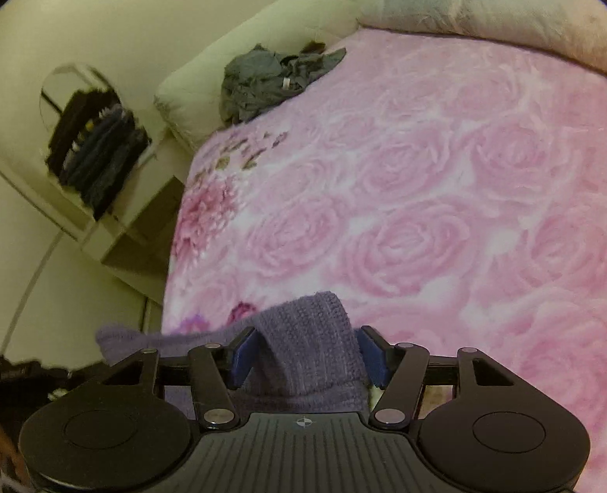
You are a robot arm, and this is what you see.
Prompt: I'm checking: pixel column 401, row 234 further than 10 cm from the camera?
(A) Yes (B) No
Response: A

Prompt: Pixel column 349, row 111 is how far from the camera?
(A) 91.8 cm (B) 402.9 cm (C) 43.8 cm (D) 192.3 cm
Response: C

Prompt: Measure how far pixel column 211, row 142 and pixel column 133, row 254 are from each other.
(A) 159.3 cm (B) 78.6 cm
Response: B

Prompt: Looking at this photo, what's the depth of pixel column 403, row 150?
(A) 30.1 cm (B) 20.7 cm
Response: A

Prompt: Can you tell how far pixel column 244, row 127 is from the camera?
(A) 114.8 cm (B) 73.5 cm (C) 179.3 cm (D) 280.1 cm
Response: B

